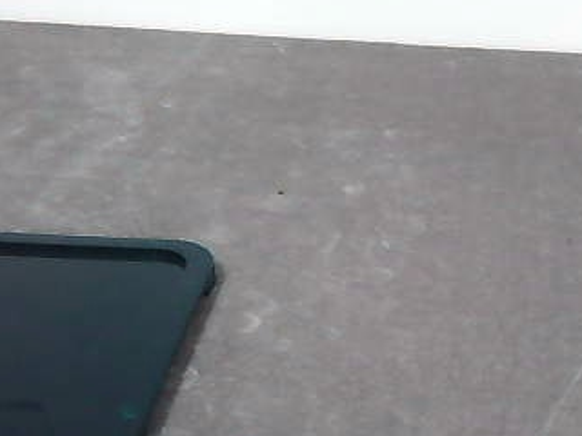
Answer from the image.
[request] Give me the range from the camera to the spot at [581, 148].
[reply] about 513 millimetres
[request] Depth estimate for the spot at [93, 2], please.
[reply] about 729 millimetres
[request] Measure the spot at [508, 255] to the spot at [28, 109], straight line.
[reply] about 343 millimetres
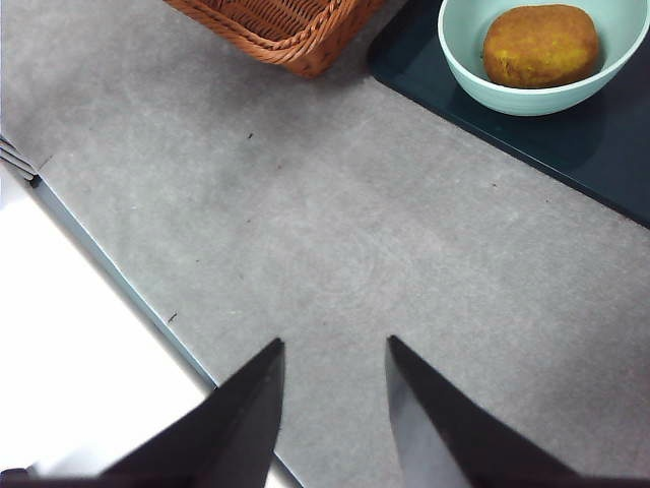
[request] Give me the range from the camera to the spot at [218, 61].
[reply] about 423 millimetres
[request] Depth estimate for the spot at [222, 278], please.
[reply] about 342 millimetres
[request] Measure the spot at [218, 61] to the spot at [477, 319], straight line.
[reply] about 321 millimetres
